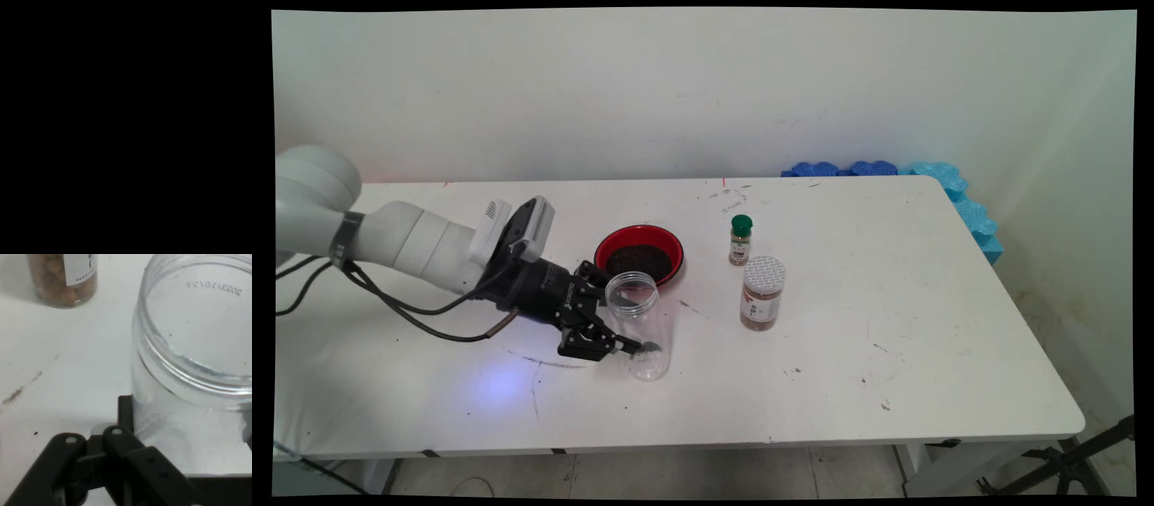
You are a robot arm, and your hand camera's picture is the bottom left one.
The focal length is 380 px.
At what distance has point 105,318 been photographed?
366 mm

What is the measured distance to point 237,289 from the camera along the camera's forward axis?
16.7 centimetres

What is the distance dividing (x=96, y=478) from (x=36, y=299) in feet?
0.879

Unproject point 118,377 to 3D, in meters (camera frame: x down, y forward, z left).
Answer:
(-0.002, 0.334, 0.006)

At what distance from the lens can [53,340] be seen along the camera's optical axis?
350mm

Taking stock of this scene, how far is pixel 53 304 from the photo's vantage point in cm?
36.6

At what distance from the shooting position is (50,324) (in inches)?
14.11

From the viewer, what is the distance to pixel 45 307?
369mm

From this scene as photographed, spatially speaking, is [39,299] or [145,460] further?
[39,299]

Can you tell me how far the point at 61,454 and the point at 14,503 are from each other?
29mm

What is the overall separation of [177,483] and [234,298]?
9.5 centimetres

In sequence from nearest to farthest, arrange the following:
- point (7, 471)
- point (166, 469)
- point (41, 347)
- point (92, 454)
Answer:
1. point (166, 469)
2. point (92, 454)
3. point (7, 471)
4. point (41, 347)

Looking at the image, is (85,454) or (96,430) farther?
(96,430)

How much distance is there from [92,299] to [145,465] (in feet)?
0.935

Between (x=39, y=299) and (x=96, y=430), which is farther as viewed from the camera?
(x=39, y=299)

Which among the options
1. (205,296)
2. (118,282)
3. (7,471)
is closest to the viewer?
(205,296)

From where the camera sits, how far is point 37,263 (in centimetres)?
32.8

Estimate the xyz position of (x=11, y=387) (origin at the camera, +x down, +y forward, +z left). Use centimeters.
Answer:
(0.6, 32.3, 9.5)

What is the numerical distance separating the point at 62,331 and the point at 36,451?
11.6cm

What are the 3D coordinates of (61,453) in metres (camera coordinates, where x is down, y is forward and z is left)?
(0.025, 0.131, 0.022)

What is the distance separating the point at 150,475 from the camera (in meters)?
0.109

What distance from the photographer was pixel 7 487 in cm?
28.3

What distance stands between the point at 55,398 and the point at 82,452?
0.606 feet
